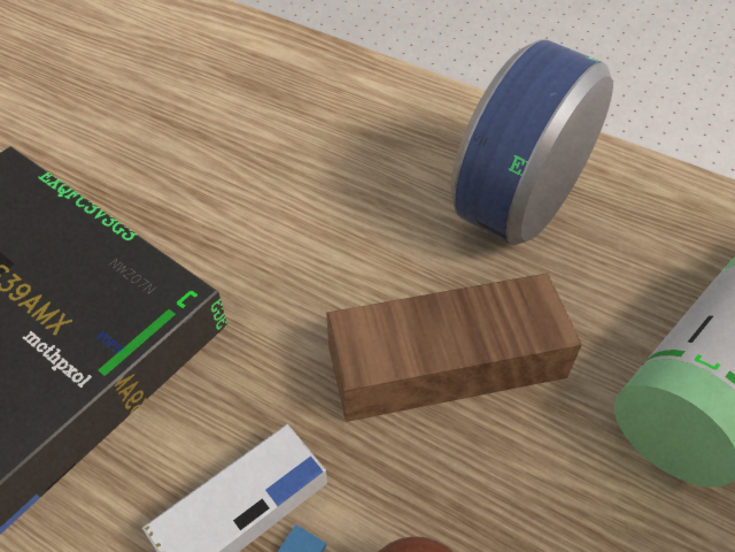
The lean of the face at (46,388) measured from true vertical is 90 deg.
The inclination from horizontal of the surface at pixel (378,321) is 0 deg.
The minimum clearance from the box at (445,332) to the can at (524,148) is 2 cm.
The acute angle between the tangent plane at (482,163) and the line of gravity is 23 deg.
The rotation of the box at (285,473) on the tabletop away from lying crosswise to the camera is 40 deg.
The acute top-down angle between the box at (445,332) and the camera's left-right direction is 12 deg.
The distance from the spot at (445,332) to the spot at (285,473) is 8 cm.
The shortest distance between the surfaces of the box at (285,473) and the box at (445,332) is 2 cm.
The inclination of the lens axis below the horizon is 52 deg.
